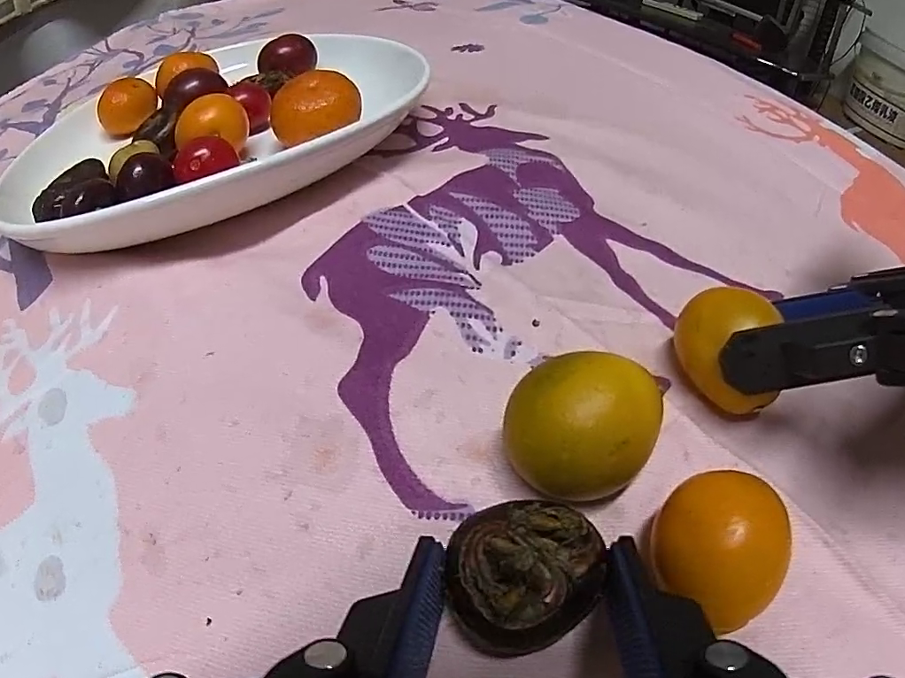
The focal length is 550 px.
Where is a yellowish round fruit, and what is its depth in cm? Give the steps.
Location: (583, 427)
Opposite edges: (505, 405), (654, 446)
Size in pixels = sqrt((654 - 505)**2 + (446 - 405)**2) = 155 px
Physical size ~ 3.8 cm
Depth = focal length * physical size / size in pixels = 550 * 3.8 / 155 = 13.5 cm
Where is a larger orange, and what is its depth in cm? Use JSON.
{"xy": [718, 334], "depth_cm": 15.3}
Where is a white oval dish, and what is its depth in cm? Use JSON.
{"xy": [373, 130], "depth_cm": 19.7}
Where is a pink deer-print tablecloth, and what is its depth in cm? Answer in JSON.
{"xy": [196, 387], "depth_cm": 15.1}
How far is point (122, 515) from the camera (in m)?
0.122
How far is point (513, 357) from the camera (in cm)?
17.5
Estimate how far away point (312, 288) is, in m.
0.181
